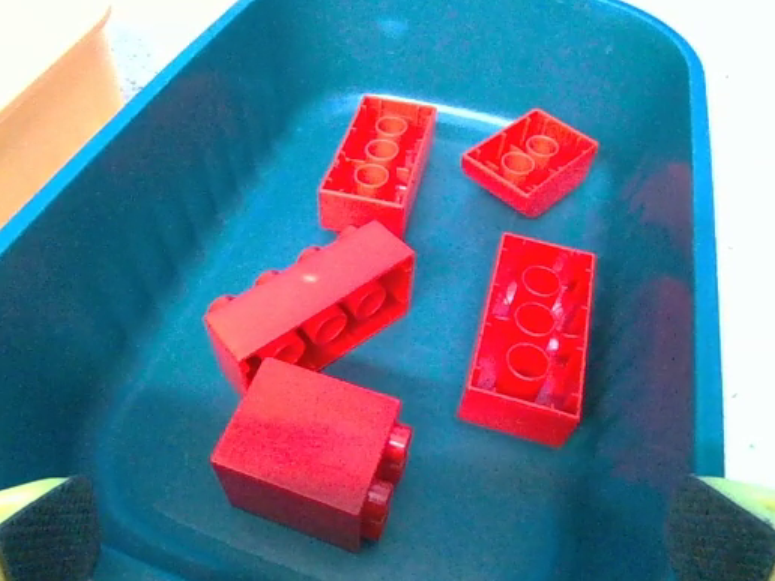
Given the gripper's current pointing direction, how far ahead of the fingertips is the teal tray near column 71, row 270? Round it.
0.07 metres
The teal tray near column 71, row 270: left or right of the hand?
Left
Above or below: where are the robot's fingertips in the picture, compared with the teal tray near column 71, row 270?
Below
